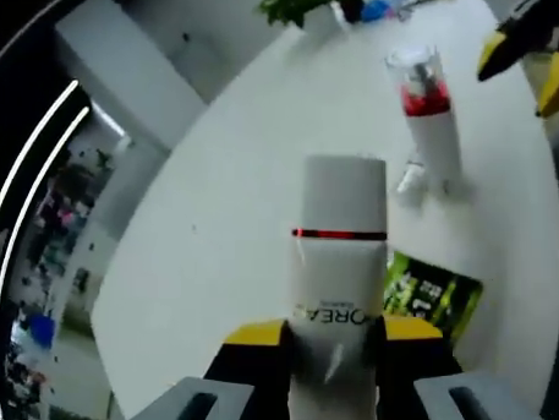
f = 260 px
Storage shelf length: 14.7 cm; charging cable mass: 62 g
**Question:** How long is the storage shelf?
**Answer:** The storage shelf is 14.7 cm long.

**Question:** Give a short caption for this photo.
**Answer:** Gripper holding a white cosmetic tube over a table

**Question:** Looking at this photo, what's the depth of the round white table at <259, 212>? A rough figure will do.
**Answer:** The round white table at <259, 212> sits about 42 cm away.

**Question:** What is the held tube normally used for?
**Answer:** Holding and dispensing skincare cream

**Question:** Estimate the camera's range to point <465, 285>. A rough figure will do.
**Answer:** The depth is 18 cm.

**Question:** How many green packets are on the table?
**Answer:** There is one green packet on the table.

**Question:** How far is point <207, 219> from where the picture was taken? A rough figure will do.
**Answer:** Estimated at 51 cm.

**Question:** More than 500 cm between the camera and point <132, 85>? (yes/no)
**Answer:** No

